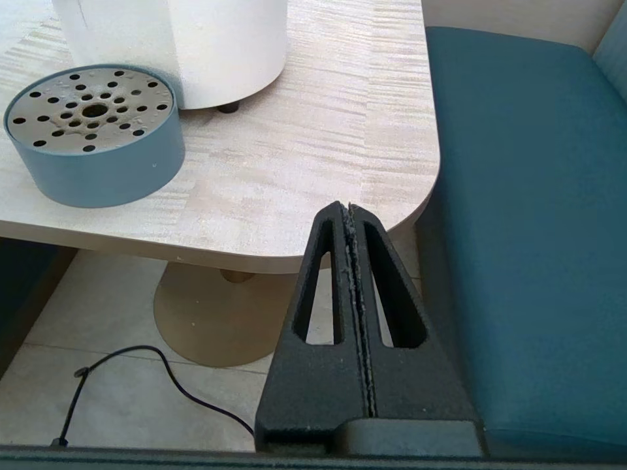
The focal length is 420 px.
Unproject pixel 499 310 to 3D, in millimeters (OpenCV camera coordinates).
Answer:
(280, 114, 634)

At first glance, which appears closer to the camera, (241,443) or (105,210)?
(105,210)

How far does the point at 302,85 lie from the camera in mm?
440

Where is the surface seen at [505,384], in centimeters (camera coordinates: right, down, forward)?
(25.6, 20.0, 56.2)

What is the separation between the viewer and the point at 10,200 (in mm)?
308

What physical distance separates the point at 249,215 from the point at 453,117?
2.576 feet

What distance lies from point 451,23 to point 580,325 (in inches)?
40.23

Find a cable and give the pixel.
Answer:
(147,348)

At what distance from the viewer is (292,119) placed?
398 millimetres

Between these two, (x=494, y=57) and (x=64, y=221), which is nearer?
(x=64, y=221)

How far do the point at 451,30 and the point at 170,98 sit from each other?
3.898 feet

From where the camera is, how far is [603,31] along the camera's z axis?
4.022 feet

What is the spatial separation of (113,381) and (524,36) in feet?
4.828

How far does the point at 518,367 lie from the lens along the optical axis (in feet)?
1.888

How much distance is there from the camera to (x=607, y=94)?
1.071 meters

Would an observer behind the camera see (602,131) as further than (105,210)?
Yes

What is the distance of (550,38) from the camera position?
1271 mm

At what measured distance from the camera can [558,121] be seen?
0.977 meters
